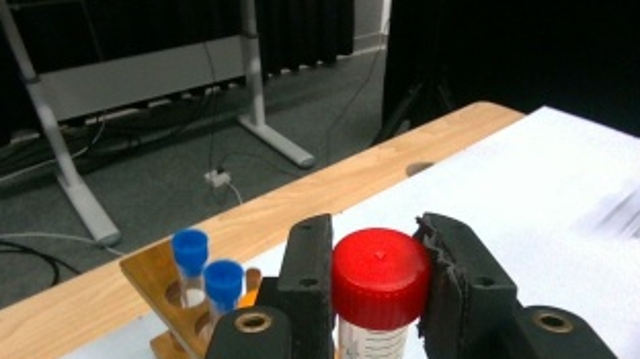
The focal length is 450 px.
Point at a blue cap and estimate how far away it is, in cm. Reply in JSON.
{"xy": [191, 238], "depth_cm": 20.4}
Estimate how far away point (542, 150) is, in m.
0.535
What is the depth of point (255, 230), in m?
0.433
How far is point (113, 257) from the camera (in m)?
1.292
